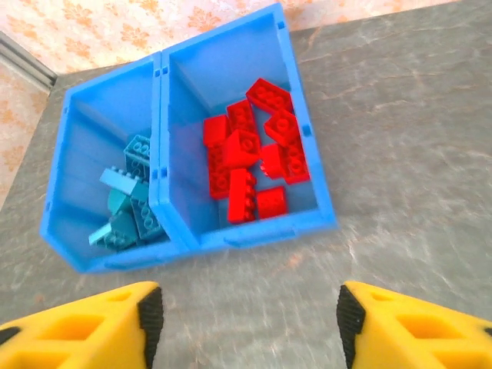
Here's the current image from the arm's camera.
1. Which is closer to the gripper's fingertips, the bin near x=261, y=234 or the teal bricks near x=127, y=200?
bin
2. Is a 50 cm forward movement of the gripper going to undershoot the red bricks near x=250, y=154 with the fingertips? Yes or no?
No
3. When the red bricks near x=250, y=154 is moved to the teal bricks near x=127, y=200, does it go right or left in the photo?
left
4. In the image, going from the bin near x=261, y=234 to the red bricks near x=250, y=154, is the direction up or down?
up
